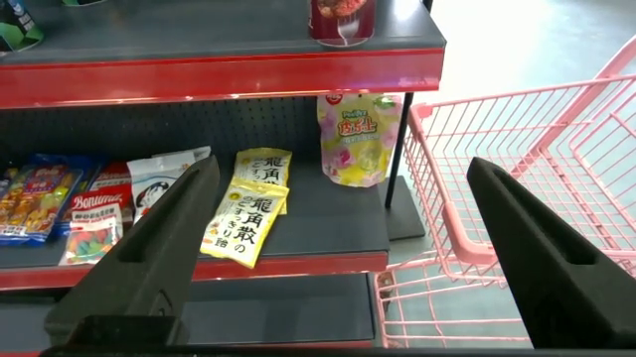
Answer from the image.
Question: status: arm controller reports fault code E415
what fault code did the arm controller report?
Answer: E415

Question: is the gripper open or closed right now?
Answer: the gripper is open, with a wide gap between its two fingers.

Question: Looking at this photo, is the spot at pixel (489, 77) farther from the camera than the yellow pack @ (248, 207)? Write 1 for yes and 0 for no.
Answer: 1

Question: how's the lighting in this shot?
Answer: bright, a bit washed out at the right

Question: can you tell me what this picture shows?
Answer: an open black gripper faces a dark store shelf with red edges holding bagged snacks and other packets, with a pink wire shopping cart on the right.

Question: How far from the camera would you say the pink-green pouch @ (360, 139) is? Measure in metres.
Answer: 0.672m

